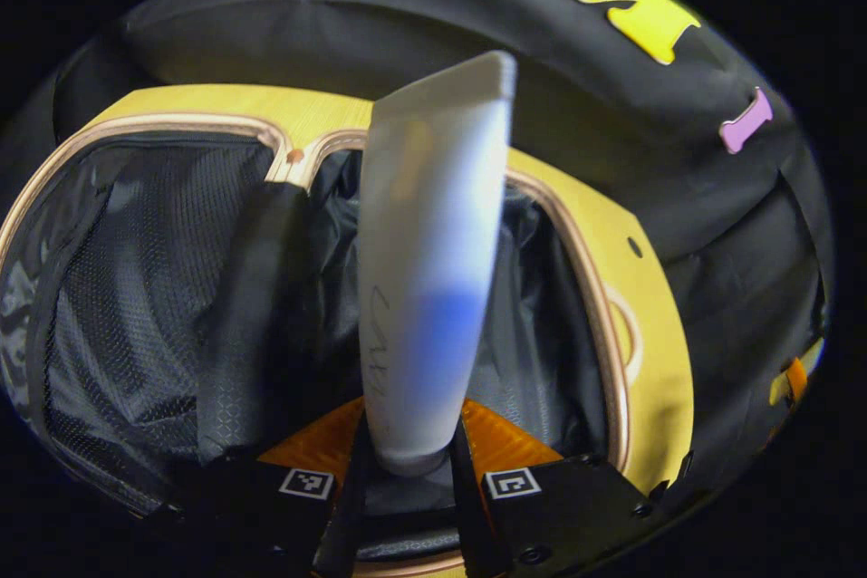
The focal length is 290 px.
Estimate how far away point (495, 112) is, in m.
0.043
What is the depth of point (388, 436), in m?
0.085
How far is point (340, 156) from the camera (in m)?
0.171
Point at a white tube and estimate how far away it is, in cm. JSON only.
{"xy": [440, 122], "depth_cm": 4.6}
